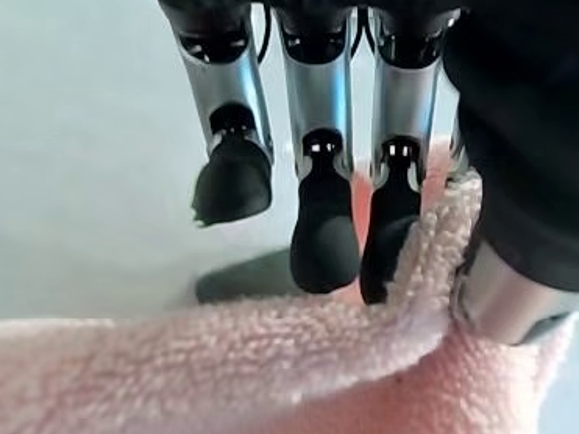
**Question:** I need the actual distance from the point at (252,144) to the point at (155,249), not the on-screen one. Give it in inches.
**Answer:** The point at (252,144) and the point at (155,249) are 5.7 in apart.

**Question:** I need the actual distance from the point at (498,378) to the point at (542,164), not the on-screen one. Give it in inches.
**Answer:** The point at (498,378) and the point at (542,164) are 2.4 in apart.

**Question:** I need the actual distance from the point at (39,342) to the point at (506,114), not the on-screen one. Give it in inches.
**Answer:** The point at (39,342) and the point at (506,114) are 3.8 in apart.

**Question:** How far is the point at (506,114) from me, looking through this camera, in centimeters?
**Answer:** The depth of the point at (506,114) is 5.8 cm.

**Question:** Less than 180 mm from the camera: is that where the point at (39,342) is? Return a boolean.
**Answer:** True

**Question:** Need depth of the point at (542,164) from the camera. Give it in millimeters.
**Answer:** The point at (542,164) is at a depth of 58 mm.

